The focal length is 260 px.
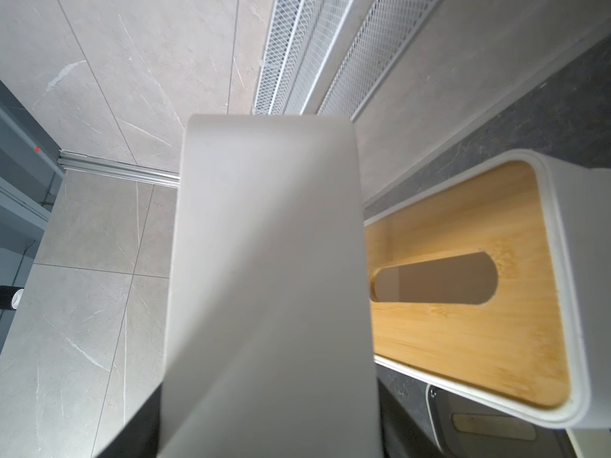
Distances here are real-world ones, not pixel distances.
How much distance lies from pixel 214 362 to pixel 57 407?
80.6 cm

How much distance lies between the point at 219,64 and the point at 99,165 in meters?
0.535

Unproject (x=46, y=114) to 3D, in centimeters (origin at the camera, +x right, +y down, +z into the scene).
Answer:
(-61.5, -25.4, 53.7)

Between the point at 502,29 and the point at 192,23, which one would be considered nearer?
the point at 192,23

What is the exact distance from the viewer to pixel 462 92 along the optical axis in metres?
0.497

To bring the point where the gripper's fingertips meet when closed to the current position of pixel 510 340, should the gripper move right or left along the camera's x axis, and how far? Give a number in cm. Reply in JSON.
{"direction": "right", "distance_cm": 11.0}

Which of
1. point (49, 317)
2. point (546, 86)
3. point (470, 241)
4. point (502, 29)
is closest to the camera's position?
point (470, 241)

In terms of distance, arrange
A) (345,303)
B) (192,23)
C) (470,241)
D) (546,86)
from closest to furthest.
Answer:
1. (345,303)
2. (470,241)
3. (192,23)
4. (546,86)

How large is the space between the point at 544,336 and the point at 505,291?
2.4cm

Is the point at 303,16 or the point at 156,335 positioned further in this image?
the point at 156,335

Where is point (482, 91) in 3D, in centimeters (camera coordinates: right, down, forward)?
(30.8, -22.7, 49.8)

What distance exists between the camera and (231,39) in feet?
1.313

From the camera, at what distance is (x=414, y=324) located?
19.6cm

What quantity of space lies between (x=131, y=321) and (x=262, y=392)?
0.750 m

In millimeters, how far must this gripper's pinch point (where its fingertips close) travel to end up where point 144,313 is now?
719

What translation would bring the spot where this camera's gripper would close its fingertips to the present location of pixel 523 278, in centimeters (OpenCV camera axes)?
(11.5, -2.9, 4.4)

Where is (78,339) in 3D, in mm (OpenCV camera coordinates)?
(-574, 260, 581)

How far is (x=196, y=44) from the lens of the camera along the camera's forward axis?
0.405m

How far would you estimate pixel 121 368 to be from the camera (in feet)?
1.959

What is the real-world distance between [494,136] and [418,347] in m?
0.466

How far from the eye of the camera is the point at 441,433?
1.455 feet

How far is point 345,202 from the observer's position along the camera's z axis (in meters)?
0.081

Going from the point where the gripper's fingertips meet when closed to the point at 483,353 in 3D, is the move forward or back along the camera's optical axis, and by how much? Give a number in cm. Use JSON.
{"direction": "forward", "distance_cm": 5.5}

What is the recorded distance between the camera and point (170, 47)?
0.407 meters

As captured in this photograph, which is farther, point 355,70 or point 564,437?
point 355,70

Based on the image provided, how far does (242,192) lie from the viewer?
0.077 meters

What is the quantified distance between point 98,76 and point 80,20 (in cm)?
10.5
